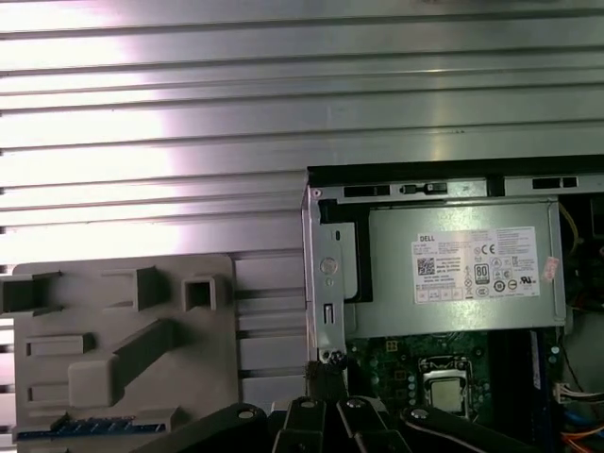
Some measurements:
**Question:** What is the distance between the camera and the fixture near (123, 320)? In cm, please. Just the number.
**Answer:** 36.6

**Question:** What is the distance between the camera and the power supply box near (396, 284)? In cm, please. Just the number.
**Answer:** 22.3

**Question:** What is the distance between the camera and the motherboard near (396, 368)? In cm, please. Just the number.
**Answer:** 36.2

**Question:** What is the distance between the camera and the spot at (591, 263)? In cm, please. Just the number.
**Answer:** 33.7

